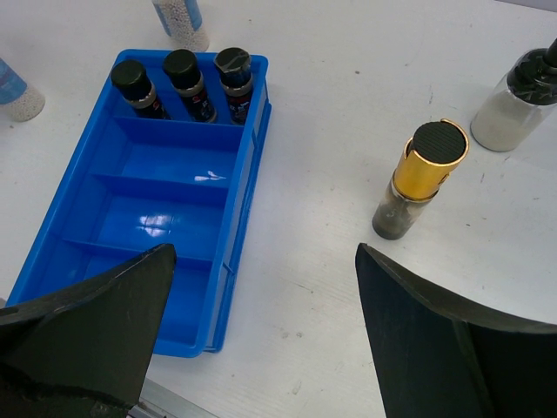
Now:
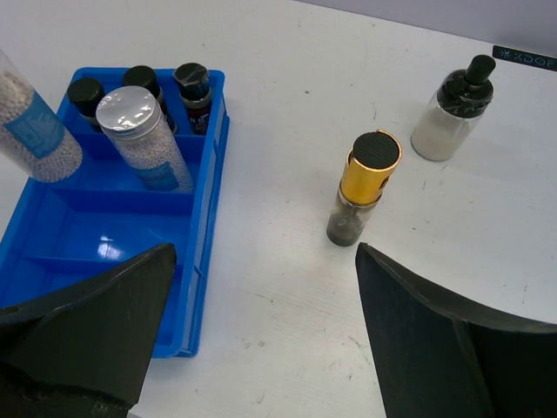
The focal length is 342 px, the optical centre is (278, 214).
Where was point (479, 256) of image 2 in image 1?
[541, 259]
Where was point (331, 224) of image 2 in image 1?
[378, 216]
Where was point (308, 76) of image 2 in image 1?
[359, 54]
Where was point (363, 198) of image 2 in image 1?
[418, 193]
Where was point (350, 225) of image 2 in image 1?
[399, 219]
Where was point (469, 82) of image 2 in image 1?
[549, 63]
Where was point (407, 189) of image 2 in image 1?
[463, 181]
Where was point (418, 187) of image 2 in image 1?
[475, 180]
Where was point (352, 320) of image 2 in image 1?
hidden
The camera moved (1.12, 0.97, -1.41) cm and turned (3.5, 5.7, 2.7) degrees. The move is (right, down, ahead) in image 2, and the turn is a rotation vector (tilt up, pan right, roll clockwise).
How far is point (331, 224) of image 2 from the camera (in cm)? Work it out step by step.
In image 1: (378, 216)
Lens distortion: small
With the camera's turn undone = (378, 216) rotated by (-3.5, -5.7, -2.7) degrees = (343, 233)
Disparity in x = 343 - 331 = 12 px
Pixels from centre = 343 - 278 = 65 px
Depth = (focal length × move right - pixels from centre × move ahead) / disparity = (342 × 1.12 - 65 × (-1.41)) / 12 = (383.04 - (-91.65)) / 12 = 474.69 / 12 = 39.6 cm
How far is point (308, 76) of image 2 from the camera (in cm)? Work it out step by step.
In image 1: (359, 54)
Lens distortion: small
With the camera's turn undone = (359, 54) rotated by (-3.5, -5.7, -2.7) degrees = (315, 79)
Disparity in x = 315 - 308 = 7 px, too small to triangulate
Depth by eye ≈ 55.3 cm
